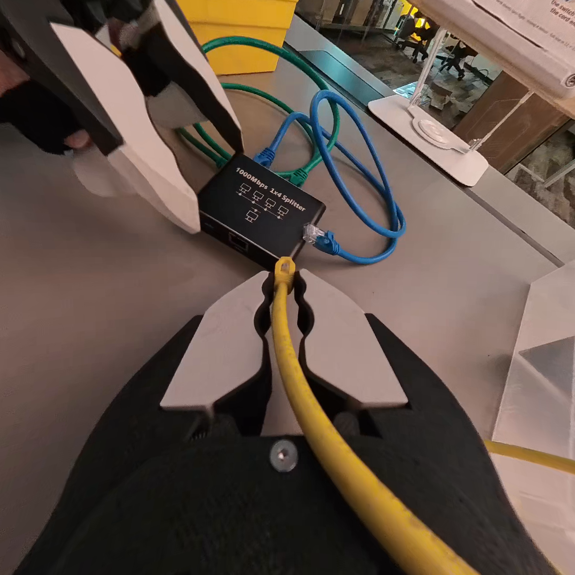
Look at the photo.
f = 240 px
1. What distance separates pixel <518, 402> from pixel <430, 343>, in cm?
~7.1 cm.
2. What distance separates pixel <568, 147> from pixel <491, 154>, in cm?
~402.6 cm.
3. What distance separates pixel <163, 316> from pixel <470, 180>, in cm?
~48.7 cm.
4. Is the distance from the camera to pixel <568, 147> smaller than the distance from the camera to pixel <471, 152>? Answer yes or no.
No.
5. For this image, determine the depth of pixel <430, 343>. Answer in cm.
~20.7 cm.
